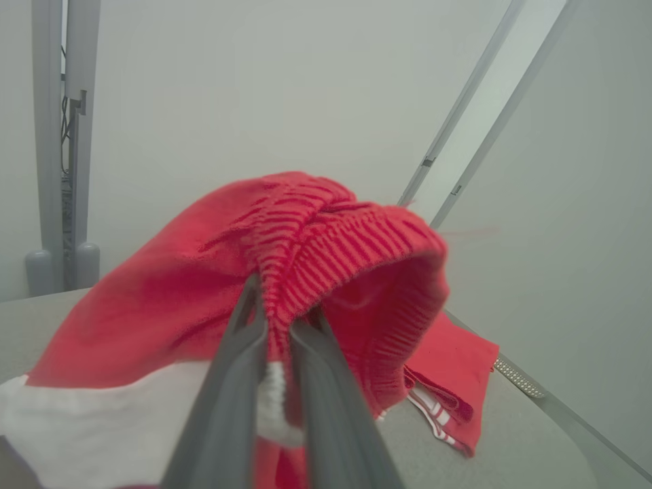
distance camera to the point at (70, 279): 54.6 centimetres
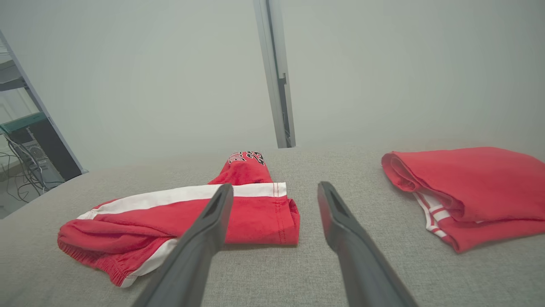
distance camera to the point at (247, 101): 72.9 centimetres
